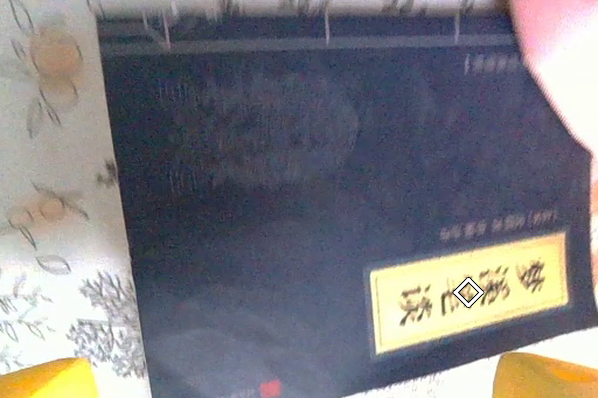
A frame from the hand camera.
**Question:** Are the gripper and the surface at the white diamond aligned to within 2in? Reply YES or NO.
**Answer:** NO

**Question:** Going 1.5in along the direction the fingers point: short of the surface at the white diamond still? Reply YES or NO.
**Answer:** YES

